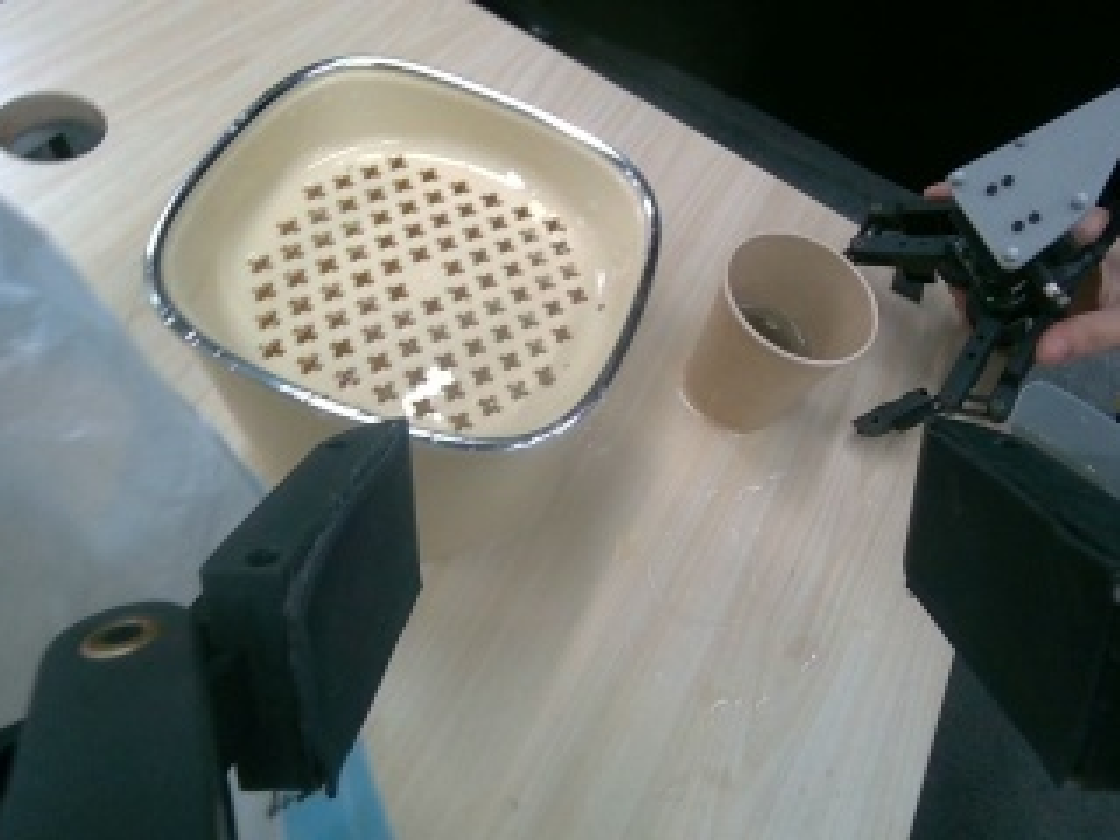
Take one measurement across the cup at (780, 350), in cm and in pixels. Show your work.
Real size ≈ 9.2 cm
Opposite edges: (748, 428), (823, 248)
Size in pixels = √((823 − 748)² + (428 − 248)²) = 195 px
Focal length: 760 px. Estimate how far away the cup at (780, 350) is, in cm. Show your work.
Distance = focal length × real size ÷ size in pixels = 760 × 9.2 ÷ 195 = 35.9 cm
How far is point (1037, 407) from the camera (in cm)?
94.0
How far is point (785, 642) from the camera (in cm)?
33.9
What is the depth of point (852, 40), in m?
1.155
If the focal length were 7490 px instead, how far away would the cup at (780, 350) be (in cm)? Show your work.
Distance = focal length × real size ÷ size in pixels = 7490 × 9.2 ÷ 195 = 353.4 cm
